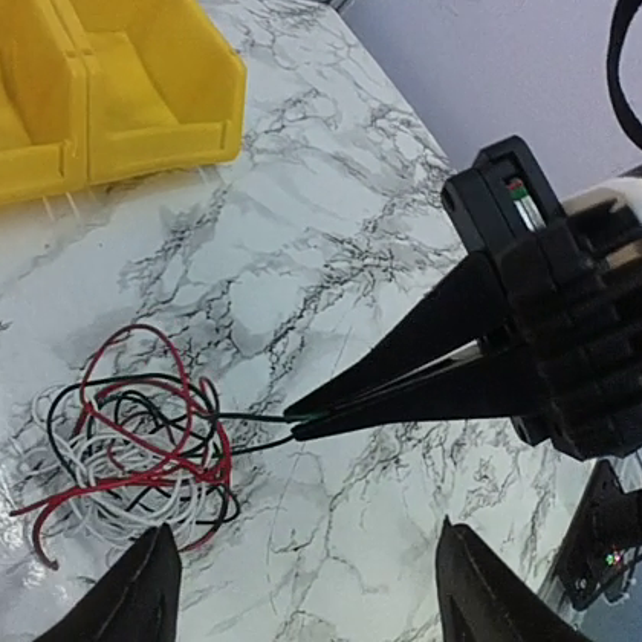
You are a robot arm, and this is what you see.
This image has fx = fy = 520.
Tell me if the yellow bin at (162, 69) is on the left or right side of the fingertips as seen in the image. left
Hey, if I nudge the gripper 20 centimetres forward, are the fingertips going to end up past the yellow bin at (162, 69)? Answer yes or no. No.
